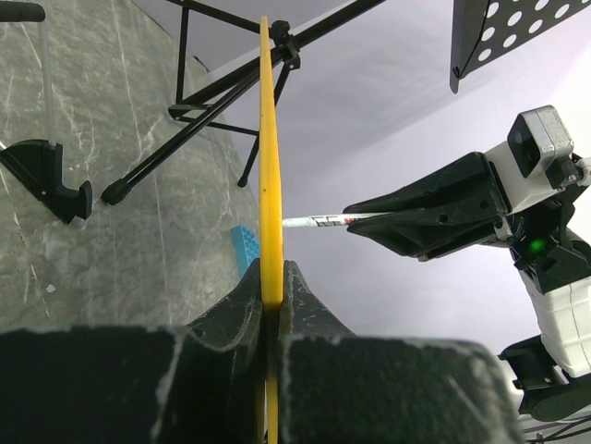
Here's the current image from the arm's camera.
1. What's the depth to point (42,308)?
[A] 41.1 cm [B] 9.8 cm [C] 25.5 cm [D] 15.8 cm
C
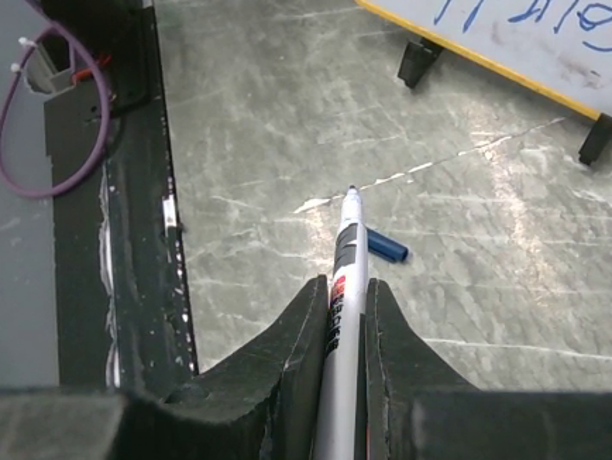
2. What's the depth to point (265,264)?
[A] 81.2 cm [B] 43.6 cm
B
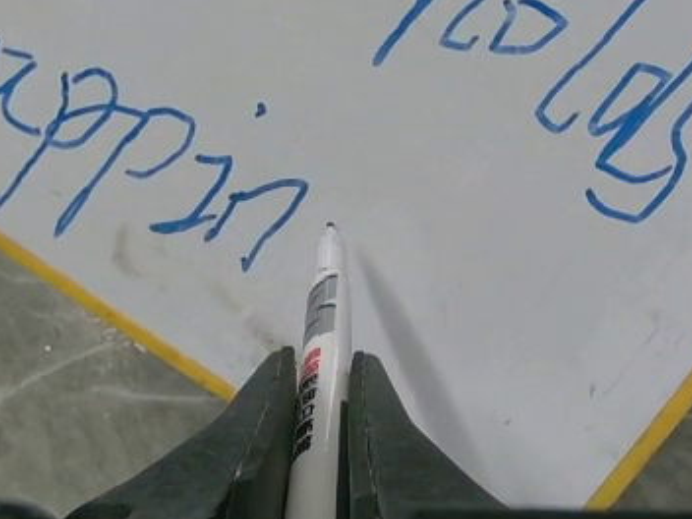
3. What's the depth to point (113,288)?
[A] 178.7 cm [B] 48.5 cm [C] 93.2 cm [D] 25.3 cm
D
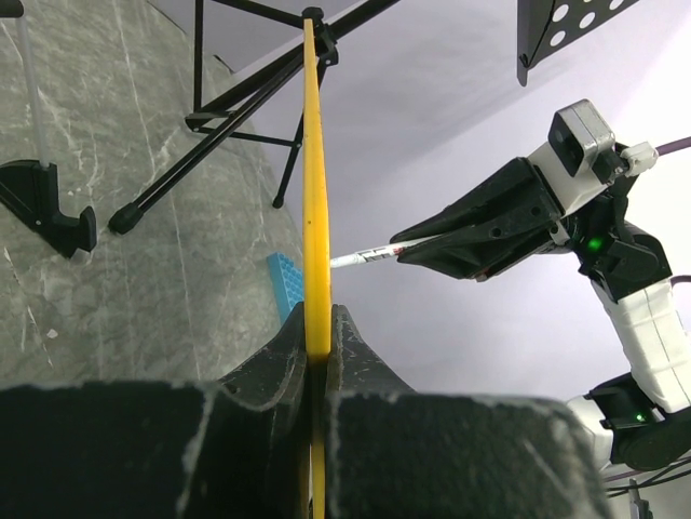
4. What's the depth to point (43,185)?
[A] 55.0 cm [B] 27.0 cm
B
